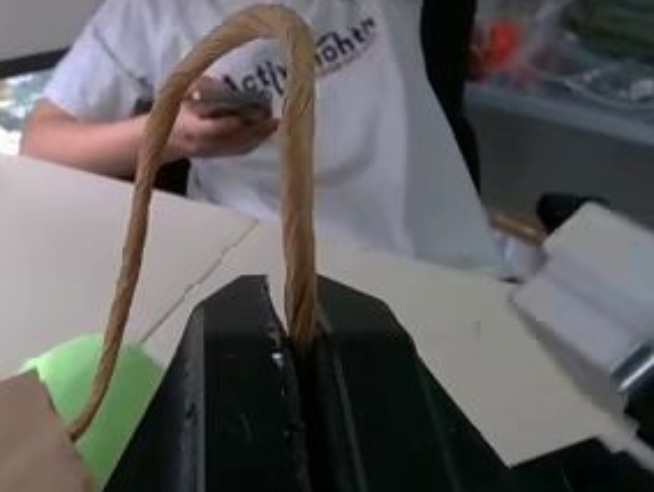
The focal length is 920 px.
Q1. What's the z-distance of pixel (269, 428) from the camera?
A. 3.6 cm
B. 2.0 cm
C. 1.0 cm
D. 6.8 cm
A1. D

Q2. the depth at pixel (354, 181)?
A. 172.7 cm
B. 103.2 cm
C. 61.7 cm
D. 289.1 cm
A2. B

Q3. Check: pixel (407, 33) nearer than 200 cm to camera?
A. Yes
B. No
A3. A

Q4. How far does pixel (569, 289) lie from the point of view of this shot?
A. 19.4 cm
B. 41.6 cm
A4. A

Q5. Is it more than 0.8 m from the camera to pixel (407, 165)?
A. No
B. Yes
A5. B

